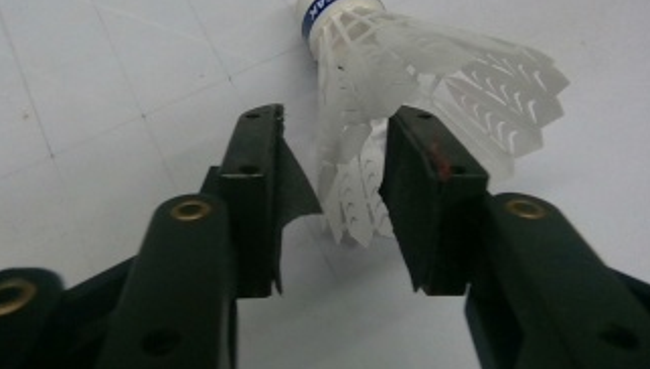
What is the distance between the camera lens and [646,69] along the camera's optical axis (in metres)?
0.15

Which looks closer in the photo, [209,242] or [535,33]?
[209,242]

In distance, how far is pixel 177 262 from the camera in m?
0.06

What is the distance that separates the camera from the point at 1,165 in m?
0.13

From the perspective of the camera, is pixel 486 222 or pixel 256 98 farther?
pixel 256 98

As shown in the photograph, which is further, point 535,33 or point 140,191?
point 535,33

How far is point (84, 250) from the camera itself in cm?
12.3

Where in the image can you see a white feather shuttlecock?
(387, 80)

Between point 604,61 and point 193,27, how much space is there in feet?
0.47

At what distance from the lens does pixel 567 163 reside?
0.14 metres

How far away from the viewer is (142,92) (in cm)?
13.8

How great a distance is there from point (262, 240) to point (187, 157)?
0.06 m

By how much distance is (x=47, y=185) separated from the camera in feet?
0.42

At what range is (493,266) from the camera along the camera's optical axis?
0.07 metres

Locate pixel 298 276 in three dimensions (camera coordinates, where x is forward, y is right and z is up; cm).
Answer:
(12.4, -0.8, -2.6)

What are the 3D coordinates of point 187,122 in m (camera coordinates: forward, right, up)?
(0.136, -0.043, 0.020)

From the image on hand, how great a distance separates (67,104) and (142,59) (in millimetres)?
27

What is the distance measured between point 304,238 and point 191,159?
42 millimetres
